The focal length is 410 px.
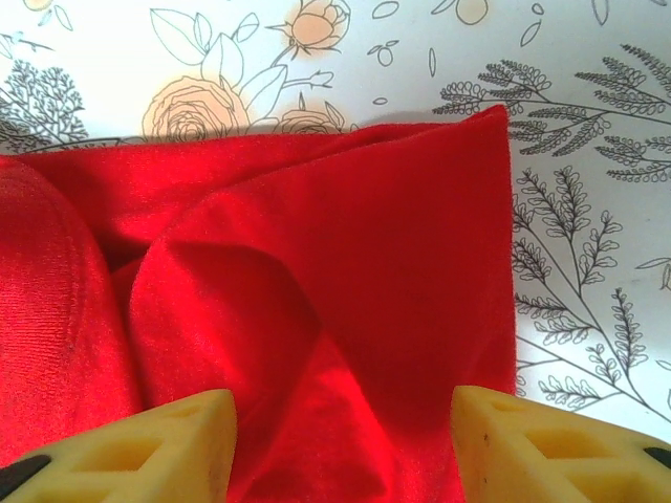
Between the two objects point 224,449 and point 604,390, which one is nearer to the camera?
point 224,449

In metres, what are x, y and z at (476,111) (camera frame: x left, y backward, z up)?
(-0.042, -0.124, 0.043)

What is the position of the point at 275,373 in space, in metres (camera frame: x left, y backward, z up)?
(0.019, -0.124, -0.037)

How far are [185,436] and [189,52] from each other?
124mm

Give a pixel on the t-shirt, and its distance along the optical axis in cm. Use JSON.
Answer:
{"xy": [315, 242], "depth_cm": 11.7}

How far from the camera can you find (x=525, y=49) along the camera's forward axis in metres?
0.120

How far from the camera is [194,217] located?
4.74 inches

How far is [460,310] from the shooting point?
11.3 centimetres

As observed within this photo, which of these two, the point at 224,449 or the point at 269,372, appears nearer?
the point at 224,449

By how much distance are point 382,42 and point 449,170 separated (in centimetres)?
4.9

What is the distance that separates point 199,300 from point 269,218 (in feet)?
0.103

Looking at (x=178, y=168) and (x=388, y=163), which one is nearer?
(x=388, y=163)

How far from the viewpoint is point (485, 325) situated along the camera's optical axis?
11.5 centimetres

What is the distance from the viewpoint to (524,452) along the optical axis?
63 millimetres

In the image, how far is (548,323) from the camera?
128 millimetres

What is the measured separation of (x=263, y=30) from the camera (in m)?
0.133

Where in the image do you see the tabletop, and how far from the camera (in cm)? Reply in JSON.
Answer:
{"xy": [587, 157], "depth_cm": 12.0}

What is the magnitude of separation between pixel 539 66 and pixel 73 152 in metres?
0.156

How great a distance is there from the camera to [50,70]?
5.88 inches
